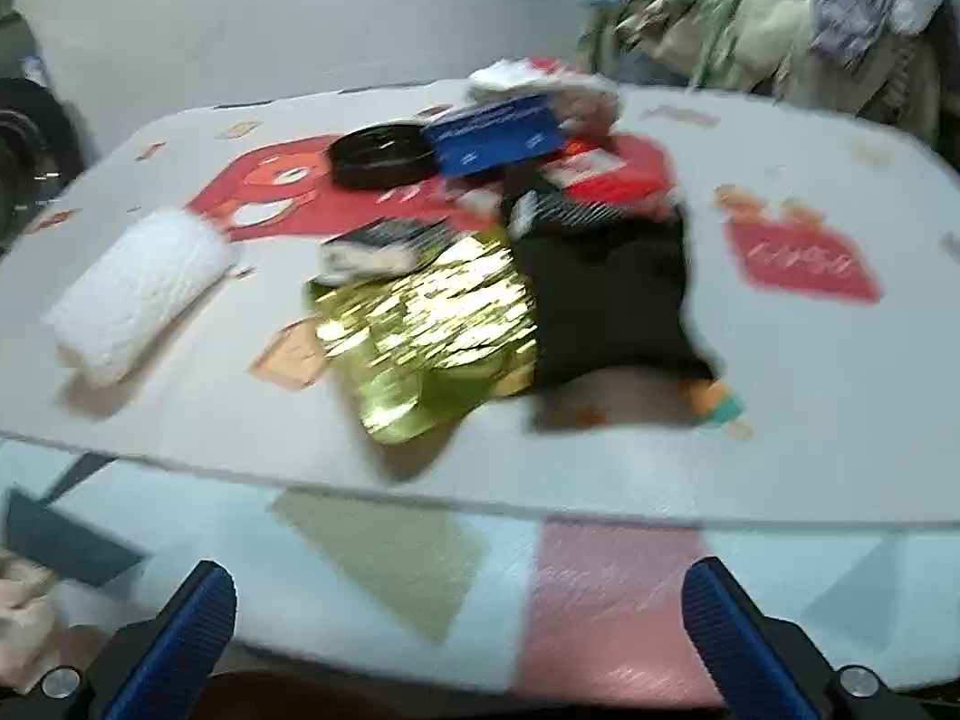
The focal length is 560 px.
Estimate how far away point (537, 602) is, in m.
0.177
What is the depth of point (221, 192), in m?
0.409
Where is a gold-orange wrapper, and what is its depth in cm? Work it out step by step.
Pixel: (442, 340)
Opposite edges: (336, 368), (531, 308)
Apparent size = √((531 - 336)² + (368 - 308)²) = 204 px
True size ≈ 8.5 cm
Distance from the camera = focal length × true size / apparent size = 560 × 8.5 / 204 = 23.3 cm
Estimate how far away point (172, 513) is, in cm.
21.2
